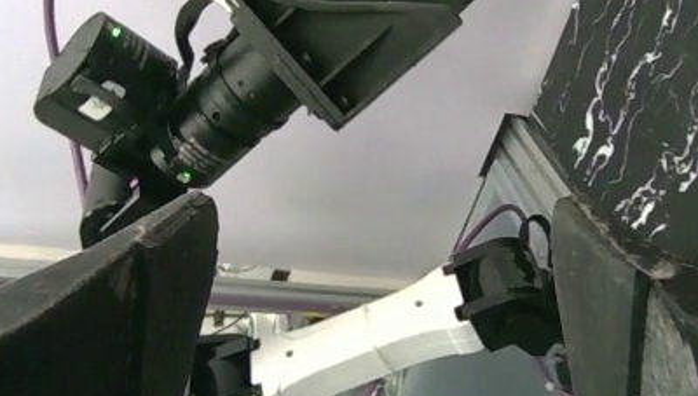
The surface at 229,164 and the surface at 386,335: distance in millimeters? Return JSON. Answer: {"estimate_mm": 235}
What's the z-distance of the surface at 28,40 from the camera in millimeters? Return JSON. Answer: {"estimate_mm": 777}
what depth is the surface at 513,60 at
Measure in millimeters. Return JSON. Answer: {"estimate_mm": 858}
Compute the depth of the surface at 561,122 in camera coordinates. Measure in millimeters. Return JSON. Answer: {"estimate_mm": 797}
What's the depth of the surface at 229,164 in this frame in millimeters? Return JSON. Answer: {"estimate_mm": 482}
How far is it from the surface at 41,196 over to the surface at 513,60 in millimeters? Return JSON. Answer: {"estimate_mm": 555}
